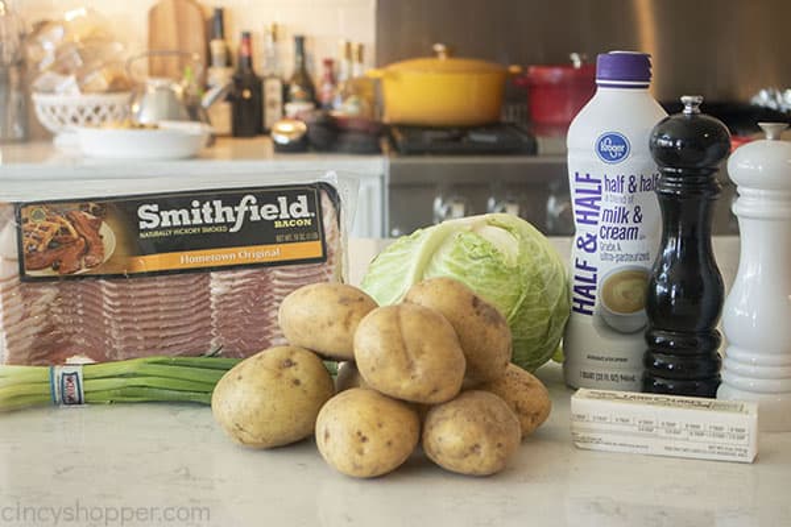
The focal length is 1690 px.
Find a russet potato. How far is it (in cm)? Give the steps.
Position in the image: (272, 397)
Edges: (216, 420), (327, 372)
Apparent size = sqrt((327 - 216)^2 + (420 - 372)^2) = 121 px
True size ≈ 8.4 cm
Depth = focal length * true size / apparent size = 1690 * 8.4 / 121 = 117.3 cm
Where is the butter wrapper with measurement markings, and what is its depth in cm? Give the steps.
Position in the image: (665, 424)
Edges: (571, 416), (757, 434)
Apparent size = sqrt((757 - 571)^2 + (434 - 416)^2) = 187 px
True size ≈ 13.1 cm
Depth = focal length * true size / apparent size = 1690 * 13.1 / 187 = 118.4 cm
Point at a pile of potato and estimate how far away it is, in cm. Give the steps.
Position in the image: (386, 381)
Edges: (220, 381), (545, 389)
Apparent size = sqrt((545 - 220)^2 + (389 - 381)^2) = 325 px
True size ≈ 22.2 cm
Depth = focal length * true size / apparent size = 1690 * 22.2 / 325 = 115.4 cm
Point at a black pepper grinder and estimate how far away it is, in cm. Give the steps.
Position in the image: (686, 257)
Edges: (680, 394), (691, 96)
Apparent size = sqrt((691 - 680)^2 + (394 - 96)^2) = 298 px
True size ≈ 22.2 cm
Depth = focal length * true size / apparent size = 1690 * 22.2 / 298 = 125.9 cm
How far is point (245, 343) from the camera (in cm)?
134.3
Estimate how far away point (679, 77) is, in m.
3.421
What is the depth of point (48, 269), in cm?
131.7
